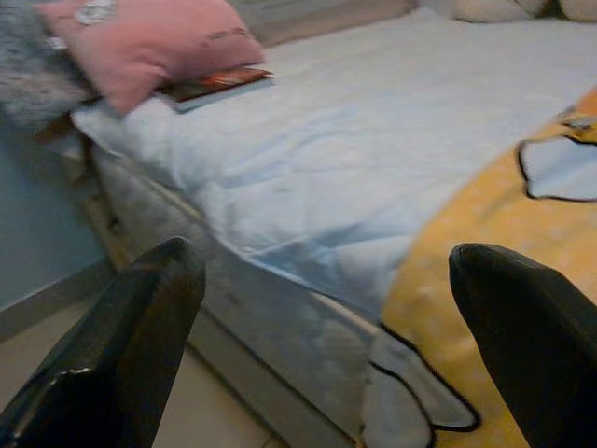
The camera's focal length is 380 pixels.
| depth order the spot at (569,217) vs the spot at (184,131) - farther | The spot at (184,131) |
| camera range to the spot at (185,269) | 90mm |
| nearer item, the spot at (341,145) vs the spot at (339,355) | The spot at (339,355) |
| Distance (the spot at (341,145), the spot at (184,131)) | 269mm |
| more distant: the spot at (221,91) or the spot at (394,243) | The spot at (221,91) |
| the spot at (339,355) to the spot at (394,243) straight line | 136mm |
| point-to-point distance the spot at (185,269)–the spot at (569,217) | 310mm |
